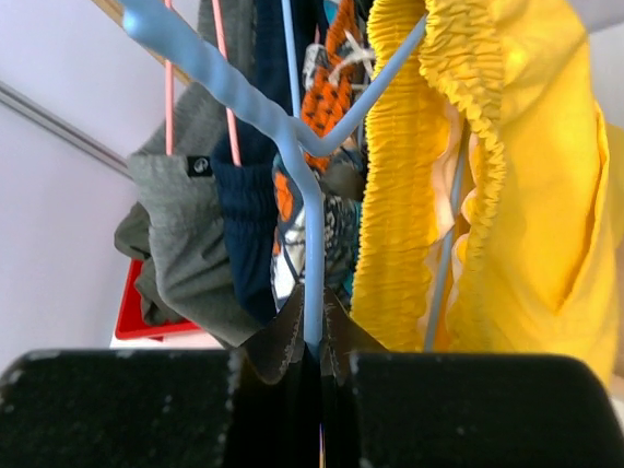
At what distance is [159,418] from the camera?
3.1 centimetres

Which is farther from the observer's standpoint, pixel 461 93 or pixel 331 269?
pixel 331 269

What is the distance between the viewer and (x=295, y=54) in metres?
0.308

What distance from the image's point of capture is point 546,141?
182 millimetres

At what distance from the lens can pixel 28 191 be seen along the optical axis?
0.861 m

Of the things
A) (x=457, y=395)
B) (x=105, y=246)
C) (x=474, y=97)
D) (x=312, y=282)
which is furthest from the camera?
(x=105, y=246)

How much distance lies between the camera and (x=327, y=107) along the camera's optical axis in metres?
0.254

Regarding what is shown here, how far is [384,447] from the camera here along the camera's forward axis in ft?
0.097

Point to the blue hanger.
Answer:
(313, 232)

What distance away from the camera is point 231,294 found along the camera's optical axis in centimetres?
28.9

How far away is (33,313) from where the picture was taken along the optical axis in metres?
0.834

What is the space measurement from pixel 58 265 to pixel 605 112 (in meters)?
1.024

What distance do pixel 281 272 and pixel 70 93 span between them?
827 mm

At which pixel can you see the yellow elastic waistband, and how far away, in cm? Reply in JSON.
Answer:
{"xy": [442, 154], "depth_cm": 18.6}

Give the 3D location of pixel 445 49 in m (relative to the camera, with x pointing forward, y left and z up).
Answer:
(0.154, -0.048, 0.067)

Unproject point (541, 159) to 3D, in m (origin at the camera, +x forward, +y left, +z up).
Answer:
(0.182, -0.099, 0.032)

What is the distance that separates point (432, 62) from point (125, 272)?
1022 millimetres

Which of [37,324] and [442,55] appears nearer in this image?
[442,55]

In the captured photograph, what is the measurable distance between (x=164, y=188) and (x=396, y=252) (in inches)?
5.89
